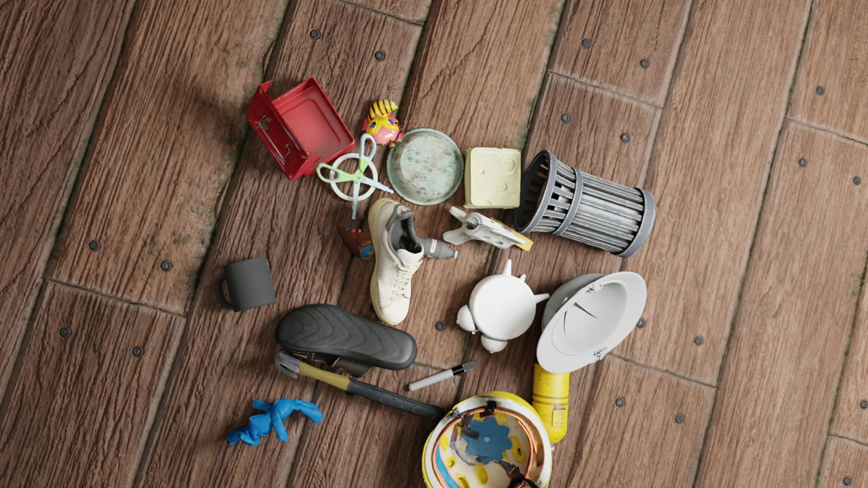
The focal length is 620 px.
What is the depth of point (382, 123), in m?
1.191
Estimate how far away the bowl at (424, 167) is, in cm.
122.4
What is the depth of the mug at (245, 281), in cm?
115.7
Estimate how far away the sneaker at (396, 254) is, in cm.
114.9
